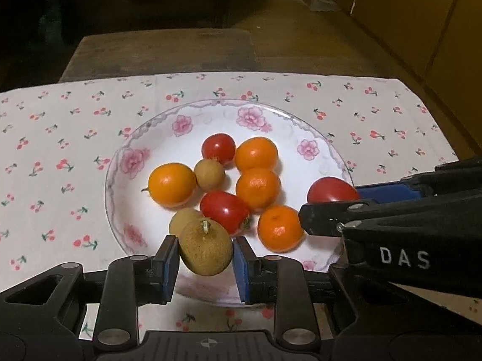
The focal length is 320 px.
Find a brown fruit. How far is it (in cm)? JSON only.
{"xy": [205, 251], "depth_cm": 14.6}
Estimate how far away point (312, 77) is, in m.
0.367
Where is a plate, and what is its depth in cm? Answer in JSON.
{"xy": [142, 157], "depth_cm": 25.8}
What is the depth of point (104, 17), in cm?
90.2
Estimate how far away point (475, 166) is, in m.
0.130
